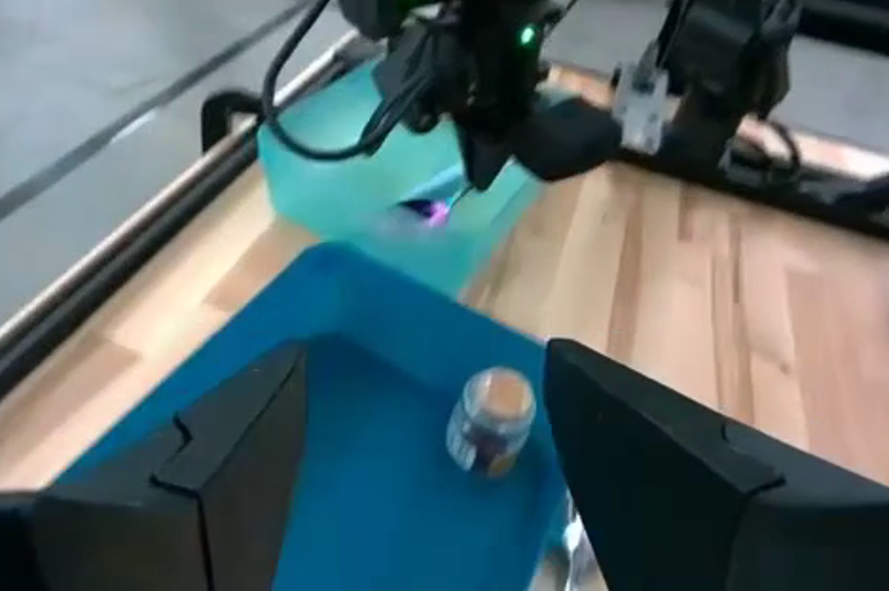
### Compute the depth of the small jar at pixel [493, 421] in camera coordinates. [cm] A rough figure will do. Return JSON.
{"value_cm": 31}

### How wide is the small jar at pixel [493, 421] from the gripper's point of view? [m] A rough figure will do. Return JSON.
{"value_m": 0.04}

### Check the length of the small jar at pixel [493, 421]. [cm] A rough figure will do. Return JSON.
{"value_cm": 6}

